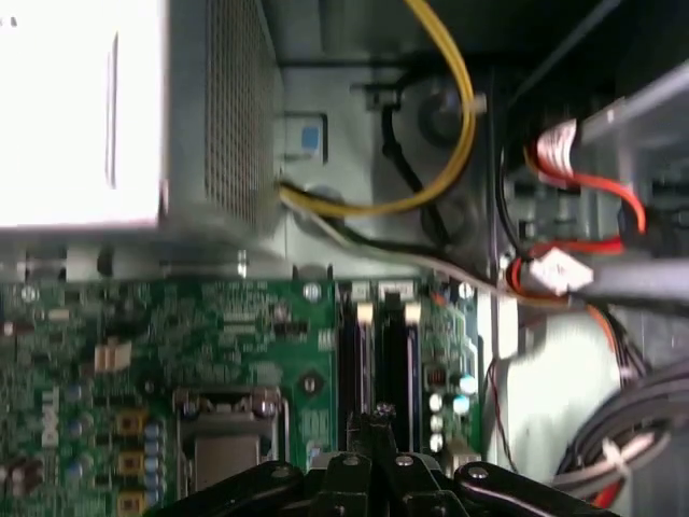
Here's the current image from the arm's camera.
From the lens, the spot at x=497, y=362 is about 21.5 centimetres away.
The distance from the spot at x=83, y=69 to the spot at x=215, y=36 is 3.6 centimetres.
The actual distance between the spot at x=249, y=397 and the spot at x=229, y=27 is close to 15.3 centimetres.
As for the spot at x=249, y=397 and the spot at x=215, y=36, the farther away is the spot at x=249, y=397.
